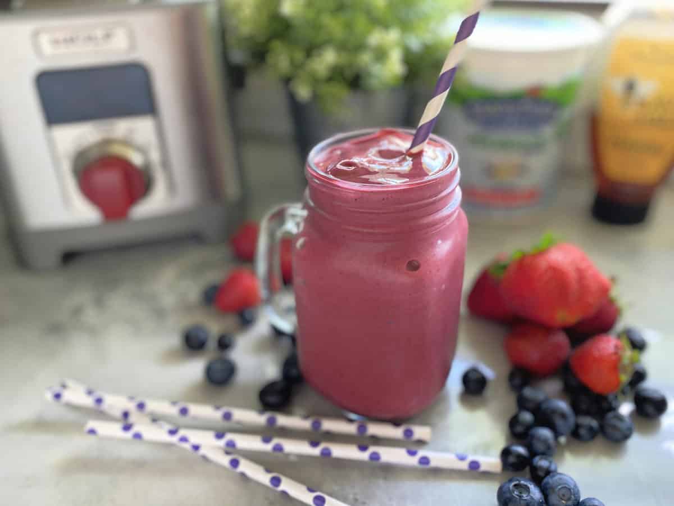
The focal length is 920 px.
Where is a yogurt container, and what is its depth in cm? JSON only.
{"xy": [517, 104], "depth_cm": 63.0}
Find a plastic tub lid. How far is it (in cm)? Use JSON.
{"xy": [533, 30], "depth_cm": 64.9}
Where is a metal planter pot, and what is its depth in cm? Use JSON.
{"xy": [347, 116], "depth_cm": 63.5}
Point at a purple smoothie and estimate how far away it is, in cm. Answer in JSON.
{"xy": [380, 271], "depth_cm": 45.9}
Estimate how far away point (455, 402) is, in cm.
51.8
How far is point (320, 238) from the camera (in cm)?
47.4
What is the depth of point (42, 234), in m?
0.618
